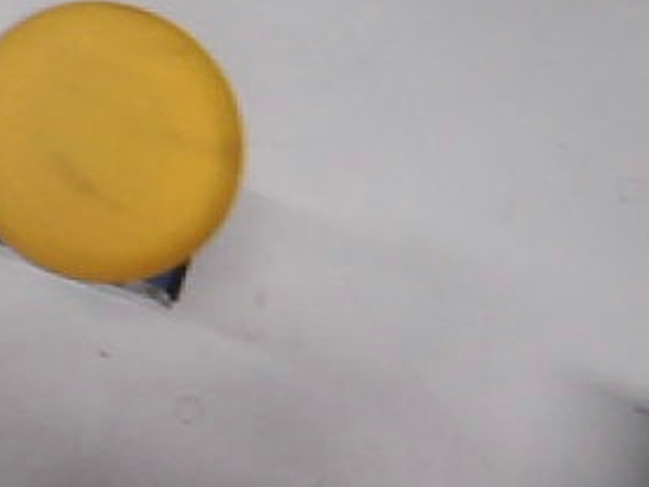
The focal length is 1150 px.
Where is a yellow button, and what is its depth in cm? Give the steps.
Position in the image: (97, 154)
Edge pixels: (58, 272), (145, 11)
Size in the image = √((145 − 58)² + (272 − 11)²) = 275 px
True size ≈ 3.8 cm
Depth = focal length × true size ÷ size in the image = 1150 × 3.8 ÷ 275 = 15.9 cm
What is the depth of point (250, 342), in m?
0.231
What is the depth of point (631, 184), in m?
0.246
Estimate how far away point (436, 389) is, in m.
0.236
